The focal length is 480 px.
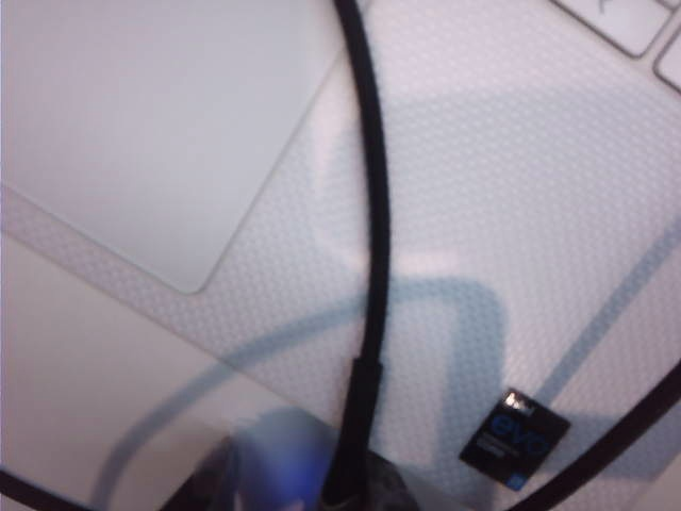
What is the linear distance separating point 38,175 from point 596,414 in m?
0.114

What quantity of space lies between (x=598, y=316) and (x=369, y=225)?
1.80 inches

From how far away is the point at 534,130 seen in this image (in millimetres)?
84

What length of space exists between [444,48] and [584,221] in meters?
0.039

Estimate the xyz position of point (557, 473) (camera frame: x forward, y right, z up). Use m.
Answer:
(0.097, 0.042, -0.044)

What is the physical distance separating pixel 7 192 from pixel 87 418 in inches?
1.93

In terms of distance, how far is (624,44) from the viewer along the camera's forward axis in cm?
8.0

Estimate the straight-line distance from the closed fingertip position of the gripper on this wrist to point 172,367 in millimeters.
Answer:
30

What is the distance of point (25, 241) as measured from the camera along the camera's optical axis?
0.304ft

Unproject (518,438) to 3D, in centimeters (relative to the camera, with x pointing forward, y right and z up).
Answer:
(9.6, 3.4, -3.6)

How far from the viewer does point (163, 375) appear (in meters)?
0.100

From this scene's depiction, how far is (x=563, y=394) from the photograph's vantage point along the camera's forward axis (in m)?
0.093

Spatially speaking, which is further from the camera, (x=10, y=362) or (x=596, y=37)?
(x=10, y=362)

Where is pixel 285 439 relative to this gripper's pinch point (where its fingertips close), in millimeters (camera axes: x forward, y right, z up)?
(6, -4, -2)

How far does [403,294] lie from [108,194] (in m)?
0.057

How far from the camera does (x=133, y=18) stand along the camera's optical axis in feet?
0.272

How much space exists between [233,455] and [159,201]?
0.157 feet

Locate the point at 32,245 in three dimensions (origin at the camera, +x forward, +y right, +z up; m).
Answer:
(0.093, -0.060, 0.002)

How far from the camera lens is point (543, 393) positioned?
0.093m

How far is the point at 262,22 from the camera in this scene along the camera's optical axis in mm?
82

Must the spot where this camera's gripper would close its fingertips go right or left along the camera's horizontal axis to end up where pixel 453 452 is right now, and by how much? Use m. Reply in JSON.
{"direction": "right", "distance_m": 0.030}

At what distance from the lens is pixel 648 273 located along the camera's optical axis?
88 mm
